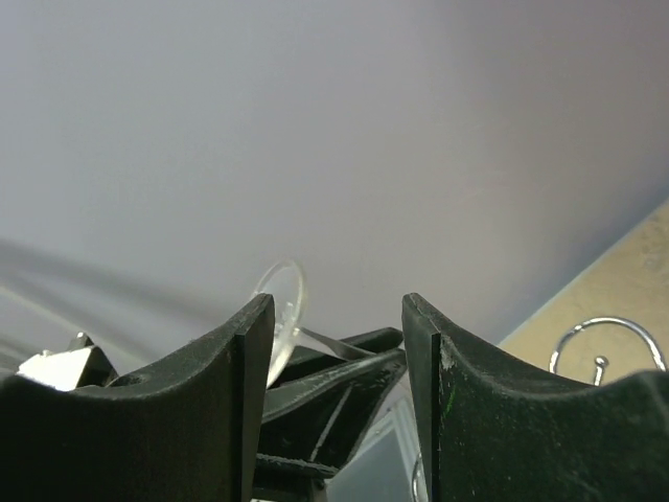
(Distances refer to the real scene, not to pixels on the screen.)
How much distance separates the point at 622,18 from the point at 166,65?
0.55m

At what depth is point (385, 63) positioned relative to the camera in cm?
49.0

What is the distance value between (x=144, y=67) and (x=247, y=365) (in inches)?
19.86

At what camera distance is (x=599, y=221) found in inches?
24.21

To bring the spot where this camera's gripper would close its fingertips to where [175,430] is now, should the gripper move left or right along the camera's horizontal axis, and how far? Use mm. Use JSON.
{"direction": "left", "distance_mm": 24}

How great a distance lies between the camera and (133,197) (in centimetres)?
57.5

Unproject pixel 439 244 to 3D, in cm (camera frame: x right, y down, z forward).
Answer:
(14.8, -1.9, 62.0)

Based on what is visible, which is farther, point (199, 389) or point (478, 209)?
point (478, 209)

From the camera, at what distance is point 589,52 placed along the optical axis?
499 millimetres

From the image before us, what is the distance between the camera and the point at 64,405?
42 millimetres

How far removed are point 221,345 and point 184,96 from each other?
0.49 metres

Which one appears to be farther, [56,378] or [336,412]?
[336,412]

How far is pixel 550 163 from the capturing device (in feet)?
1.85

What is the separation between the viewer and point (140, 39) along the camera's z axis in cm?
46.9

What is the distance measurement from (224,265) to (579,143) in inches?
21.24

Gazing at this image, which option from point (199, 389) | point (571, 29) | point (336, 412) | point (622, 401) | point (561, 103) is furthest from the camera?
point (561, 103)

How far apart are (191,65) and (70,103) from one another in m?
0.16

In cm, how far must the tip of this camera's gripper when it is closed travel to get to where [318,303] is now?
53.4

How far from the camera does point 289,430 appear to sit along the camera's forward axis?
0.701ft

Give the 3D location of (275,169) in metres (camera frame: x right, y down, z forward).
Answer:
(-0.090, -0.118, 0.558)

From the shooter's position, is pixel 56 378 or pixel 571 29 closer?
pixel 56 378

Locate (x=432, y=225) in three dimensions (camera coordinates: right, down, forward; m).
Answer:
(0.133, -0.046, 0.602)

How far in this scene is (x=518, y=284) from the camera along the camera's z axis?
2.195 ft

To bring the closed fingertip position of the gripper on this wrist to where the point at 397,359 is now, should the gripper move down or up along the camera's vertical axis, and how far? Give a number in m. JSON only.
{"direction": "down", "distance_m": 0.038}

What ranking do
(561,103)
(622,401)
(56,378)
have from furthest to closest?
(561,103) → (56,378) → (622,401)

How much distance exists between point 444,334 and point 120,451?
0.239 ft

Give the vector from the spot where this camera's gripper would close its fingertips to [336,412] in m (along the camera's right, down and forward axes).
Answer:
(-0.002, 0.067, 0.068)
